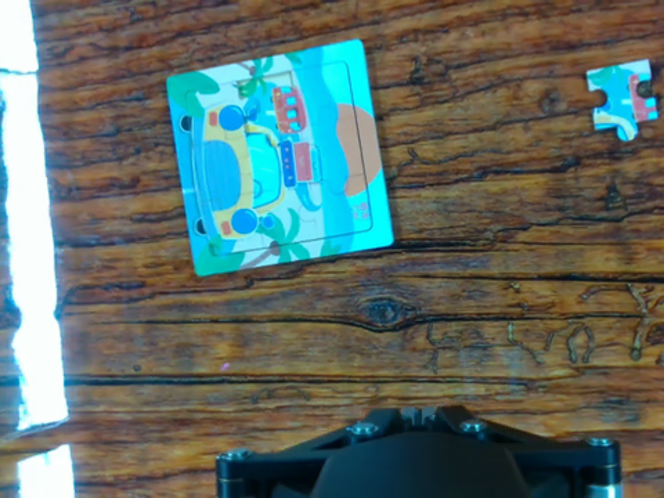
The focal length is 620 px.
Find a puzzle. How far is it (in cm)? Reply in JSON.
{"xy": [628, 109], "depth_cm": 42.7}
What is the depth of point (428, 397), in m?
0.447
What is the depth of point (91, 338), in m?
0.476
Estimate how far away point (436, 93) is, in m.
0.446
